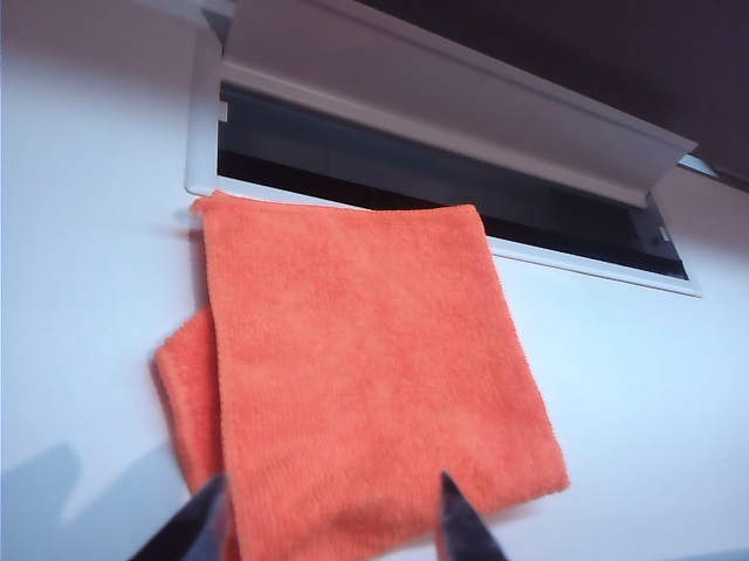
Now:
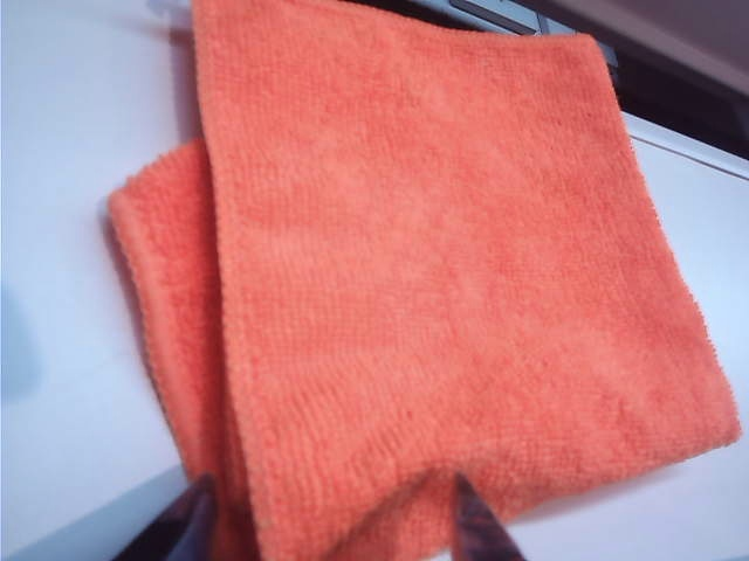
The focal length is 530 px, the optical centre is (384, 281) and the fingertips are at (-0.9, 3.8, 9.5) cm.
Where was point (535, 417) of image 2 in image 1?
[412, 476]
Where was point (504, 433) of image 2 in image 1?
[390, 487]
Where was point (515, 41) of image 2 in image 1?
[418, 214]
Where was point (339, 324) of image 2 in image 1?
[291, 421]
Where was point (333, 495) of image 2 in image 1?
[283, 526]
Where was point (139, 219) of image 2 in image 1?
[174, 365]
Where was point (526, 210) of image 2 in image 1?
[423, 331]
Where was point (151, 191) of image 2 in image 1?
[180, 346]
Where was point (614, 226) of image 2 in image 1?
[486, 338]
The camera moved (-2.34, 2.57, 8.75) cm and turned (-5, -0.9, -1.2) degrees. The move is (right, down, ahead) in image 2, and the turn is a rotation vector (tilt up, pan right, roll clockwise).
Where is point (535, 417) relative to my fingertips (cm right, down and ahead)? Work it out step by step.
Match in image 1: (412, 476)
Lens distortion: small
With the camera's turn undone = (412, 476) rotated by (5, 0.9, 1.2) degrees = (416, 426)
Parallax in x = 416 - 535 = -119 px
Pixels from centre = 416 - 384 = 32 px
Depth = (focal length · move right - pixels from centre · move ahead) / parallax = (530 · (-2.34) - 32 · 8.75) / (-119) = (-1240.2 - 280) / (-119) = -1520.2 / (-119) = 12.8 cm
Right of the camera = (x - centre x) · depth / focal length = (535 - 384) · 12.8 / 530 = 3.6 cm
Down from the camera = (y - centre y) · depth / focal length = (417 - 281) · 12.8 / 530 = 3.3 cm
From the fingertips = (right, down, depth) - fingertips = (3.6, 3.3, 12.8) - (-0.9, 3.8, 9.5) = (4.5, -0.5, 3.3) cm
Between the fingers? no
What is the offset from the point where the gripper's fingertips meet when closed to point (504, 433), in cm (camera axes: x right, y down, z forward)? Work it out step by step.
Match in image 1: (390, 487)
Lens distortion: small
With the camera's turn undone = (390, 487) rotated by (5, 0.9, 1.2) degrees = (394, 436)
Parallax in x = 394 - 504 = -110 px
Pixels from centre = 394 - 384 = 10 px
Depth = (focal length · move right - pixels from centre · move ahead) / parallax = (530 · (-2.34) - 10 · 8.75) / (-110) = (-1240.2 - 87.5) / (-110) = -1327.7 / (-110) = 12.1 cm
Right of the camera = (x - centre x) · depth / focal length = (504 - 384) · 12.1 / 530 = 2.7 cm
Down from the camera = (y - centre y) · depth / focal length = (433 - 281) · 12.1 / 530 = 3.5 cm
From the fingertips = (right, down, depth) - fingertips = (2.7, 3.5, 12.1) - (-0.9, 3.8, 9.5) = (3.6, -0.3, 2.6) cm
Between the fingers? no
